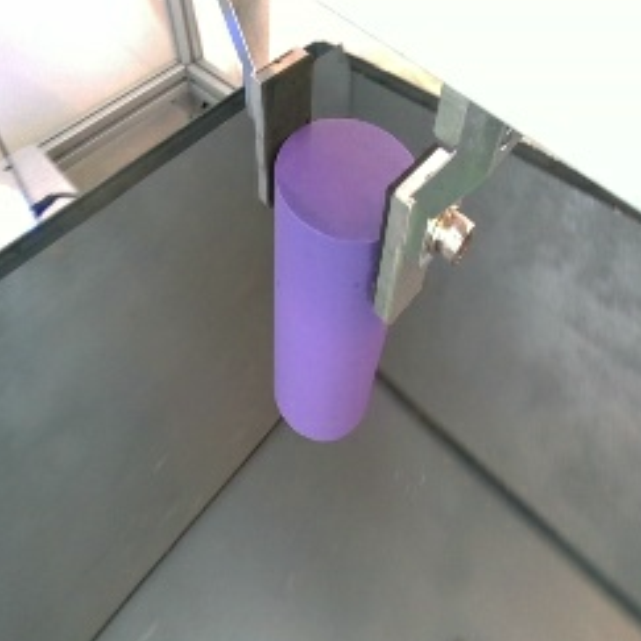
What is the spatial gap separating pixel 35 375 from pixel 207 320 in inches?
5.31

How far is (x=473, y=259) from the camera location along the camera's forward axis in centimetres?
39.3

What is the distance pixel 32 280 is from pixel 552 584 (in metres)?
0.450

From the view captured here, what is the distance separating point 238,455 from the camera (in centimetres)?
38.7

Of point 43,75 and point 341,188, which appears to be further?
point 43,75

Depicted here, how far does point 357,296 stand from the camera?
14.2 cm

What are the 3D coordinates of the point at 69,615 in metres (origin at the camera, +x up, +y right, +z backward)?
(-0.171, -0.194, -0.311)

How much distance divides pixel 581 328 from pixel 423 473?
16.6 cm

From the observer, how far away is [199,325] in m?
0.367

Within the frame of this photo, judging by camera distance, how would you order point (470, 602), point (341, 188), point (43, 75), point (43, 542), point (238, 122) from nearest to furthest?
point (341, 188) < point (43, 542) < point (470, 602) < point (238, 122) < point (43, 75)

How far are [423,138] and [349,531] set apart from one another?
29.8 cm

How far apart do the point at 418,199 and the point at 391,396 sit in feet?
1.105

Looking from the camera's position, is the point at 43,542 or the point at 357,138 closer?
the point at 357,138

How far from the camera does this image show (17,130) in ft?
2.367

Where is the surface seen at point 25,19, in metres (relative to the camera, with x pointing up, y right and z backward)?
(0.377, -0.493, -0.669)

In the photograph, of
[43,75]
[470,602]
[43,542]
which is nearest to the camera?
[43,542]

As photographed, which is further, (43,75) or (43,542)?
(43,75)

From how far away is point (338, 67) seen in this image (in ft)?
1.463

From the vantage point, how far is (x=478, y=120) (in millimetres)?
97

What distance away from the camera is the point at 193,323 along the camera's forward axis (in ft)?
1.196

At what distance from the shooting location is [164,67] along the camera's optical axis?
803mm

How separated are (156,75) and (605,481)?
84.2 centimetres

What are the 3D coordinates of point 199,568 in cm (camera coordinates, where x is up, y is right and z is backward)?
(-16.0, -10.5, -35.1)
